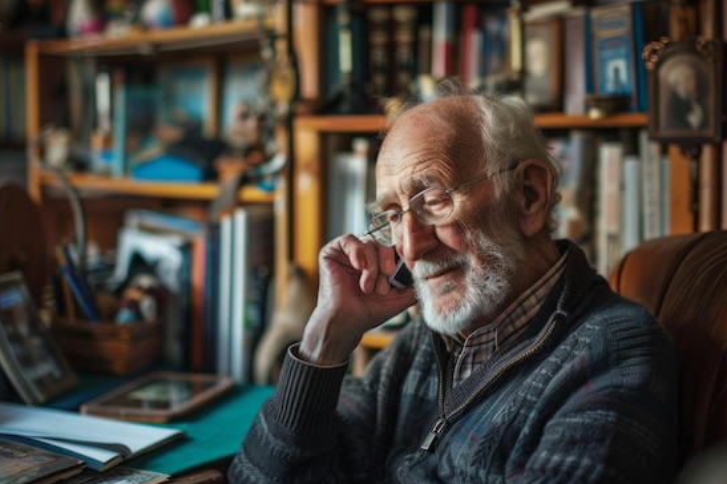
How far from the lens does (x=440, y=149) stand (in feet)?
4.94

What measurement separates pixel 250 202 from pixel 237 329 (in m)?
0.34

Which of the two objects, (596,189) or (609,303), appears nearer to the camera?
(609,303)

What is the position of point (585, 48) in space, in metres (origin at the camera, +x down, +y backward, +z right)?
(-0.43, -2.08, 0.49)

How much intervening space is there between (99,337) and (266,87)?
705mm

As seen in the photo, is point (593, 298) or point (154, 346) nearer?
point (593, 298)

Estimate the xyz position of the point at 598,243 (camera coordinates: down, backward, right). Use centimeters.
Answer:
(0, -210, 52)

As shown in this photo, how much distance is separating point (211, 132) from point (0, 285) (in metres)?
1.04

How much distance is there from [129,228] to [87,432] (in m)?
1.16

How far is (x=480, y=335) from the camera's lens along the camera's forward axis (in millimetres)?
1515

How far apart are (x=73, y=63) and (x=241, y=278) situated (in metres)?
1.05

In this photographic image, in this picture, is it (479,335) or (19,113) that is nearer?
(479,335)

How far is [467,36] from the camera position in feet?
7.46

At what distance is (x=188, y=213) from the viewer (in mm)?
2878

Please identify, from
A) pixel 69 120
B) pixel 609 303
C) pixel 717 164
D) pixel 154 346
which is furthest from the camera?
pixel 69 120

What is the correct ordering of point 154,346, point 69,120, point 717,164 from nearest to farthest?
point 717,164 < point 154,346 < point 69,120

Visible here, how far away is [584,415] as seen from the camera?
1.21 meters

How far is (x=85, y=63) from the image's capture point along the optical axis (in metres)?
2.87

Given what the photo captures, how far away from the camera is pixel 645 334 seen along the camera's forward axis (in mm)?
1320

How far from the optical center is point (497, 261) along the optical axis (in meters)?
1.48

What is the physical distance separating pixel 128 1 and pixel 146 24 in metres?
0.19

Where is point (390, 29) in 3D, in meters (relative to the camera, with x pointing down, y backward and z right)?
(-0.52, -2.32, 0.07)

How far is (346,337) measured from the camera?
157 cm
